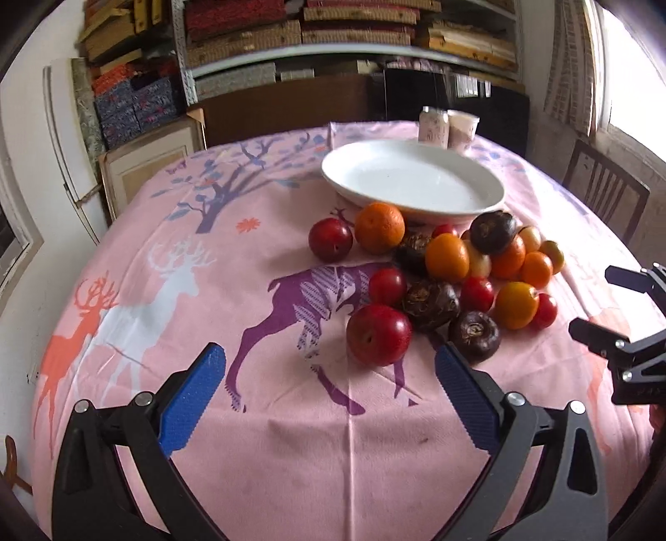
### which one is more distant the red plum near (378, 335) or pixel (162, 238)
Pixel (162, 238), by depth.

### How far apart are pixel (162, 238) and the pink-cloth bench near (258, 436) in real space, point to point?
Looks like 28.3 centimetres.

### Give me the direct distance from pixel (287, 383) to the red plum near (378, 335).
About 6.9 centimetres apart.

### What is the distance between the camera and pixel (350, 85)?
The camera is 97.1 centimetres from pixel (350, 85).

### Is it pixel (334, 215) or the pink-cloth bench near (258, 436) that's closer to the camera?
Going with the pink-cloth bench near (258, 436).

